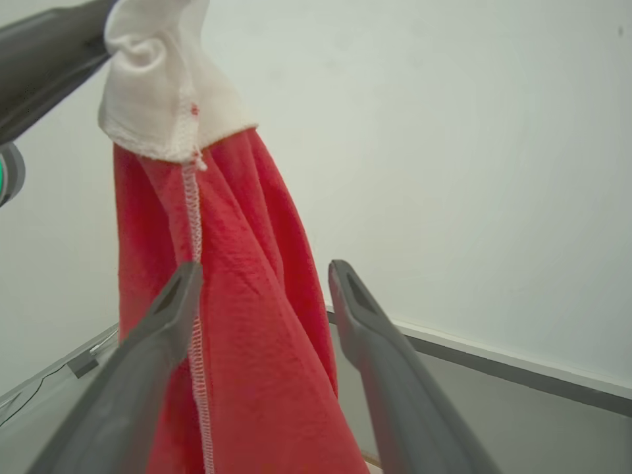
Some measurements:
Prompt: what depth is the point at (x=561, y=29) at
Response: Around 16.4 inches.

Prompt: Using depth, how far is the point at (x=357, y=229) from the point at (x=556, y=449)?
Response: That's roughly 19.9 inches.

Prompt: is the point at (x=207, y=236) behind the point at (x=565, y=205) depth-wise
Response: no

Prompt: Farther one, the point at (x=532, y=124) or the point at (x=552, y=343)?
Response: The point at (x=552, y=343) is more distant.

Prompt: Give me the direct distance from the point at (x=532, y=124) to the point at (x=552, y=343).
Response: roughly 14.1 inches

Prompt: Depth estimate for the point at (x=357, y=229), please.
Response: Estimated at 26.6 inches.

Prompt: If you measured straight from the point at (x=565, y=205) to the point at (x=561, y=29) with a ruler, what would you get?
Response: Straight line: 8.8 inches.

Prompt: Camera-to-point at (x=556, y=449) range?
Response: It's roughly 20.6 inches from the lens.

